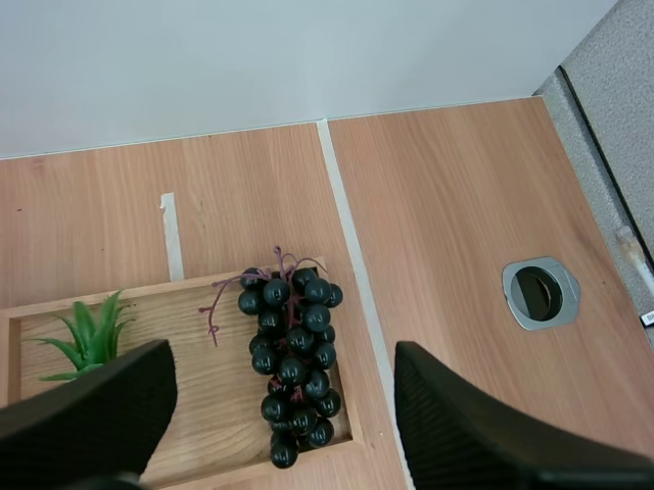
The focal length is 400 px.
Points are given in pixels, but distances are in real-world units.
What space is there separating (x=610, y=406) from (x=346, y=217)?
0.998 ft

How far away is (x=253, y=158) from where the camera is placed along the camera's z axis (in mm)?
398

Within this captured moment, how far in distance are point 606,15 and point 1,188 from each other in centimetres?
58.4

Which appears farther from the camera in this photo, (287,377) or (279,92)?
(279,92)

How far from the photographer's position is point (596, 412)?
0.363 m

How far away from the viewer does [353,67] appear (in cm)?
35.5

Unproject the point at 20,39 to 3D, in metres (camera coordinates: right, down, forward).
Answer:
(-0.201, -0.137, 0.257)

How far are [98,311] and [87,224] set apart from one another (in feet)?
0.287

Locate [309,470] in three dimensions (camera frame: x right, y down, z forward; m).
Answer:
(-0.017, 0.181, 0.321)

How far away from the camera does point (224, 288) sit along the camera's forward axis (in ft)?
1.141

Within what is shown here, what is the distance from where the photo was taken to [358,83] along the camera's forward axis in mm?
378

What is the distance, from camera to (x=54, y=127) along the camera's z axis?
0.342 meters

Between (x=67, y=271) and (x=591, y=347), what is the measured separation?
0.491m

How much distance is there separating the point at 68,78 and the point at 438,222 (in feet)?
1.116

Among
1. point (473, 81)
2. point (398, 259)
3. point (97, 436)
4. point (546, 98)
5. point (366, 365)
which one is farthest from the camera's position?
point (546, 98)

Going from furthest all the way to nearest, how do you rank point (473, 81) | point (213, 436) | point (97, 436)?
point (473, 81)
point (213, 436)
point (97, 436)

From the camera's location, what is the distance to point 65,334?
1.054 ft

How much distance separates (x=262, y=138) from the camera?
0.405 m

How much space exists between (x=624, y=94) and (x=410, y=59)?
8.05 inches

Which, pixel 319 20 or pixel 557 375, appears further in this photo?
pixel 557 375

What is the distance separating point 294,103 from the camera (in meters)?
0.387

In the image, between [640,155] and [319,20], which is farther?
[640,155]

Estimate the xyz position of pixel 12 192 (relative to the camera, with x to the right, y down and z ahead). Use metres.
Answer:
(-0.290, -0.052, 0.359)
